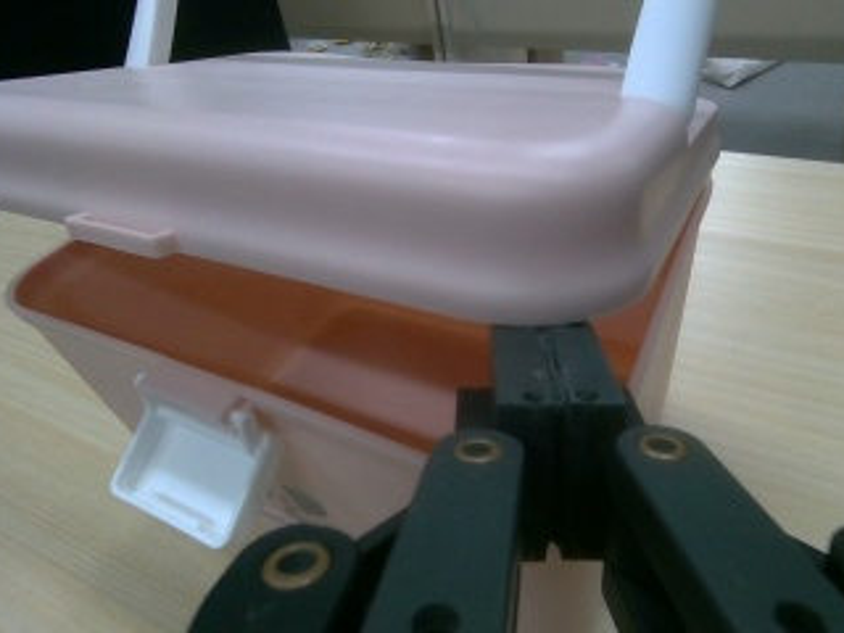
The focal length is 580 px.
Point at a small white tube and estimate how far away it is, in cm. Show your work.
Position in the image: (673, 64)
Opposite edges: (635, 41), (704, 57)
Apparent size = √((704 − 635)² + (57 − 41)²) = 71 px
True size ≈ 1.5 cm
Distance from the camera = focal length × true size / apparent size = 580 × 1.5 / 71 = 12.3 cm
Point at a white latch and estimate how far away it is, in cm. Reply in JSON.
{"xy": [196, 470], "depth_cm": 15.7}
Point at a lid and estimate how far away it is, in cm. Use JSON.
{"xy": [470, 191], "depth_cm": 8.7}
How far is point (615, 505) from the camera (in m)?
0.076
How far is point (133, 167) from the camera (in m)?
0.125
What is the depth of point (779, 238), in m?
0.373
